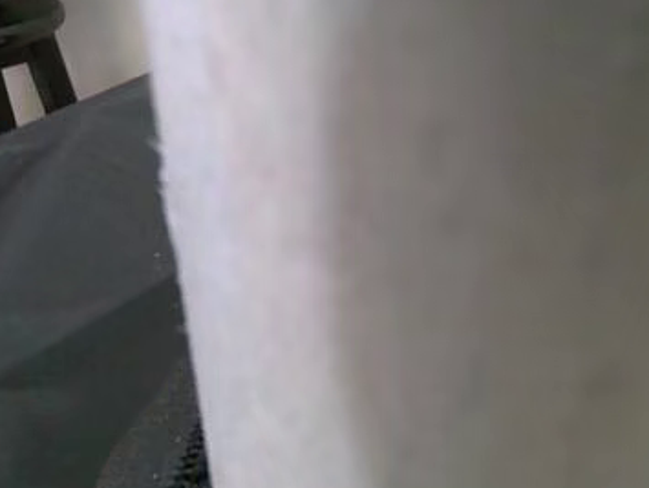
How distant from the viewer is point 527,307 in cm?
5.0

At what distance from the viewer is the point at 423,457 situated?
2.22 inches

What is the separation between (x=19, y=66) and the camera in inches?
34.02

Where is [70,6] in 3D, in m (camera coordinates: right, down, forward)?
(-0.296, -0.278, 0.866)

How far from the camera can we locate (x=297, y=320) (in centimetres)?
5.6

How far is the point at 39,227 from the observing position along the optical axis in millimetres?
239

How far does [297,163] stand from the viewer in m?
0.051

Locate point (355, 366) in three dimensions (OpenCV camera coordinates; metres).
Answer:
(0.002, 0.009, 0.055)

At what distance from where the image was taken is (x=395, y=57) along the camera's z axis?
46mm

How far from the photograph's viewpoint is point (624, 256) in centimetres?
4.7

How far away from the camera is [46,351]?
19.5 cm

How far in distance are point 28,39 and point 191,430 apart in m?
0.848

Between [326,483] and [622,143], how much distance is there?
0.035m

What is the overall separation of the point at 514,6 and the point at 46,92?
2.914 ft

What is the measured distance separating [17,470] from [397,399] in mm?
137

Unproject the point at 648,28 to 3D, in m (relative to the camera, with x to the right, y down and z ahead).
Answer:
(0.019, -0.013, 0.042)

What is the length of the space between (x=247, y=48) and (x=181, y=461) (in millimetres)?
39
